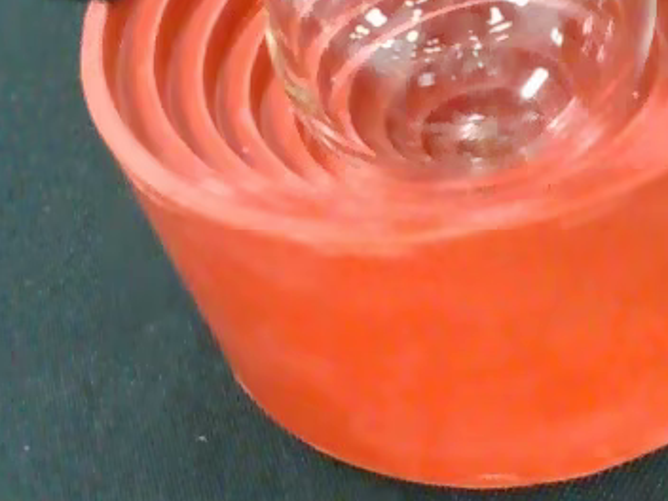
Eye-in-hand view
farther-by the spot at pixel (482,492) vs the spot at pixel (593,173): 4 centimeters.
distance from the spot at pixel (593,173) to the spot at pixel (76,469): 9 centimeters.
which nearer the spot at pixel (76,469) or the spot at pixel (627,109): The spot at pixel (627,109).
